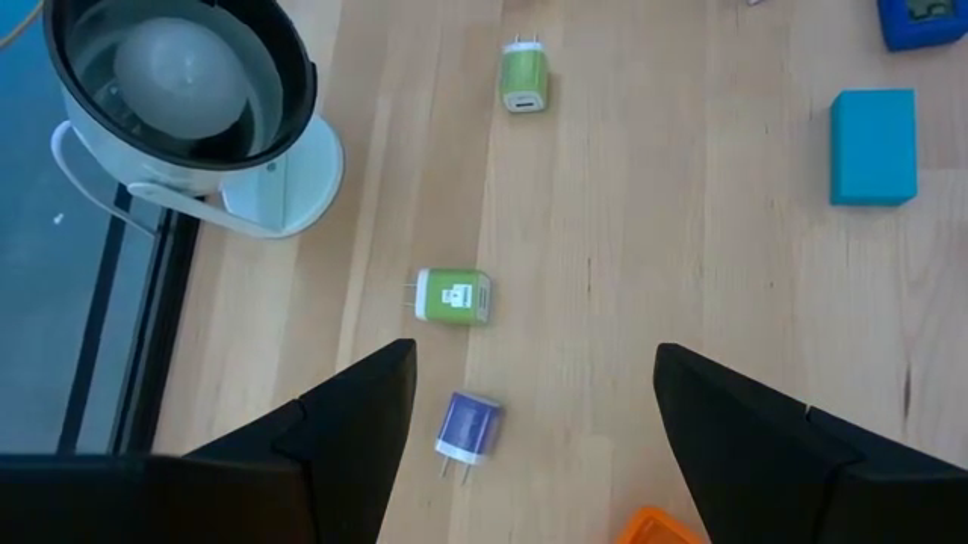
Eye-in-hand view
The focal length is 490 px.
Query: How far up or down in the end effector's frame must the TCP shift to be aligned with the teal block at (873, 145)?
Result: The gripper should go 3.3 centimetres up.
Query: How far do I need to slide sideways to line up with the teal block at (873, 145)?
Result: Maybe 19.7 centimetres right.
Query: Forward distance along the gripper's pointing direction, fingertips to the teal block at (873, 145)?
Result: 17.4 centimetres more.
